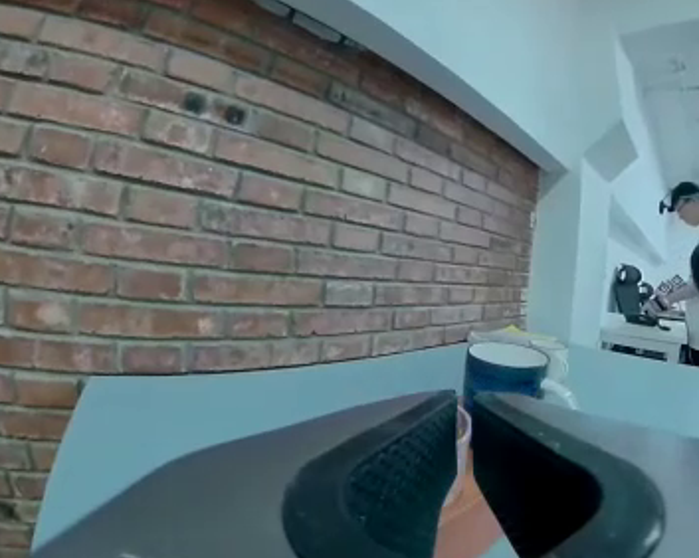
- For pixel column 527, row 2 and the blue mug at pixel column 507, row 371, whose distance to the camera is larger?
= pixel column 527, row 2
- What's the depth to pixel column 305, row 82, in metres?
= 0.541
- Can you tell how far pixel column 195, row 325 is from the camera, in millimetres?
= 517
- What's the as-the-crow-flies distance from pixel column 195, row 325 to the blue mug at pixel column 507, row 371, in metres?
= 0.489
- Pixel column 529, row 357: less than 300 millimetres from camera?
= yes
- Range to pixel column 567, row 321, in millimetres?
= 879
